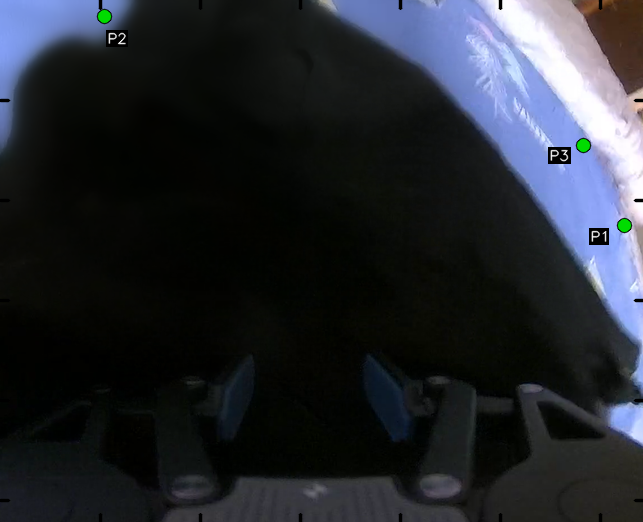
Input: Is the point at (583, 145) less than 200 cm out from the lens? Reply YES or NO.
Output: YES
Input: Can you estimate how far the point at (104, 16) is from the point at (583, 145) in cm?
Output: 103.1 cm
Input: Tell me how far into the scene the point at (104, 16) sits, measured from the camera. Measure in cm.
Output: 17.2 cm
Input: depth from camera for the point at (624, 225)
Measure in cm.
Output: 92.8 cm
